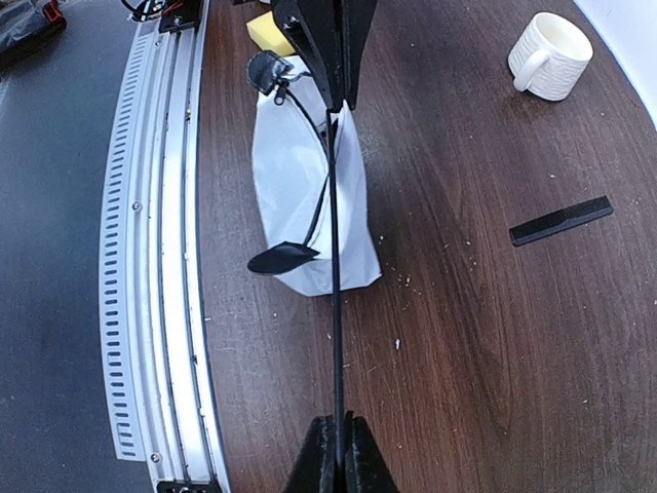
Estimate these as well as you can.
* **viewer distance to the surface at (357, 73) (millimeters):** 182
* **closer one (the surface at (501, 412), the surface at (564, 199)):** surface at (501, 412)
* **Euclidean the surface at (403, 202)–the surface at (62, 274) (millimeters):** 408
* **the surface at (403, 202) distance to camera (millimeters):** 351
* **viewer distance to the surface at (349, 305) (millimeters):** 324
